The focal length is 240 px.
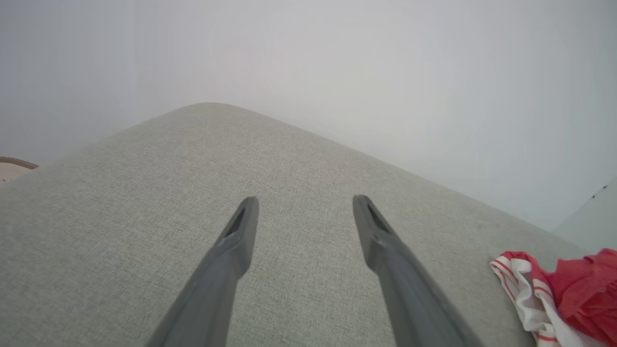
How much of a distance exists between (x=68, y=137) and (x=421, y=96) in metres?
1.048

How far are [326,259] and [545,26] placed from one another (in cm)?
65.8

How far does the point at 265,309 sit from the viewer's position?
184 millimetres

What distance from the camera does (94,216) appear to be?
0.204 metres

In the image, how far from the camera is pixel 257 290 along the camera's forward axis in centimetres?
19.3

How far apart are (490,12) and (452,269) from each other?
1.733 feet

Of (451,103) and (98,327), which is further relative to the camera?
(451,103)

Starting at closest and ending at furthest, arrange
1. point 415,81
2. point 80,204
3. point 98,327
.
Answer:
point 98,327, point 80,204, point 415,81

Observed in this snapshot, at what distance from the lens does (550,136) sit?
56.5 centimetres

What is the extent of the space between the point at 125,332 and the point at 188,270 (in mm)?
53

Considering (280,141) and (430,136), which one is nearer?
(280,141)

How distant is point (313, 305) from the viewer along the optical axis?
19.6 centimetres

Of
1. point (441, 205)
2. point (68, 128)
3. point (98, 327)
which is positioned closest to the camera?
point (98, 327)

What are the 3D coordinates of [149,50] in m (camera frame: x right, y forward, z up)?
(-0.435, 0.644, 0.320)

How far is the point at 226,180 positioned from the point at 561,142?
2.596 feet

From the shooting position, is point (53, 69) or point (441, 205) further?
point (53, 69)

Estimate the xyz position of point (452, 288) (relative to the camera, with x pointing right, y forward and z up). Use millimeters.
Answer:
(154, 246, -130)

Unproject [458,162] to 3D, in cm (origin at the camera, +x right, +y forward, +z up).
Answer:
(41.0, 63.8, 0.9)

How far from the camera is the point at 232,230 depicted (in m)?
0.085

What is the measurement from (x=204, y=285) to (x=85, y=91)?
92.3 cm

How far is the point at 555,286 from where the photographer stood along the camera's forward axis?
0.228m

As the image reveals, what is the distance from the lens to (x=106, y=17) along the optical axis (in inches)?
23.41

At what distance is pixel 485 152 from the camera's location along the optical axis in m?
0.613
